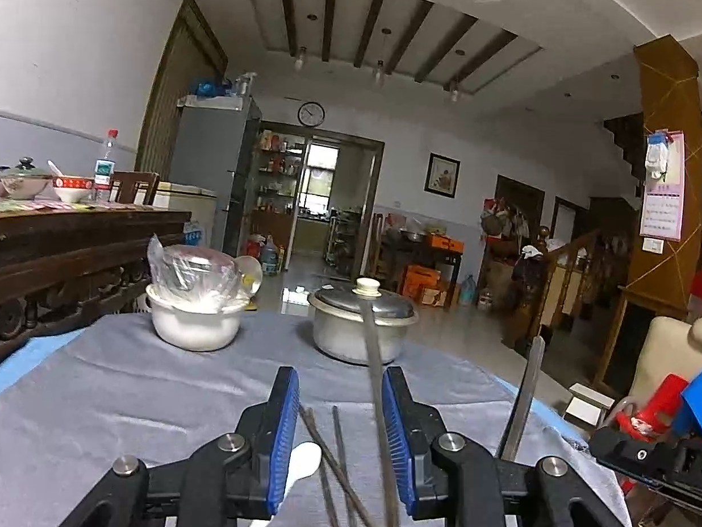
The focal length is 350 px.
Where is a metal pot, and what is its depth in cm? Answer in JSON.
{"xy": [338, 319], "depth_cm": 60.8}
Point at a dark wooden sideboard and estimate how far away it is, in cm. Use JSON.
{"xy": [54, 278], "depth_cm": 42.5}
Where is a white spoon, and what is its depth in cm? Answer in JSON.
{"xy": [307, 455], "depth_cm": 33.2}
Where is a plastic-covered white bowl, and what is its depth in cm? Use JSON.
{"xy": [193, 332], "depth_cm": 52.1}
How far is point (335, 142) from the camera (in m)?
4.650
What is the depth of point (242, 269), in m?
2.727
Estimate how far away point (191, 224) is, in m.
2.107
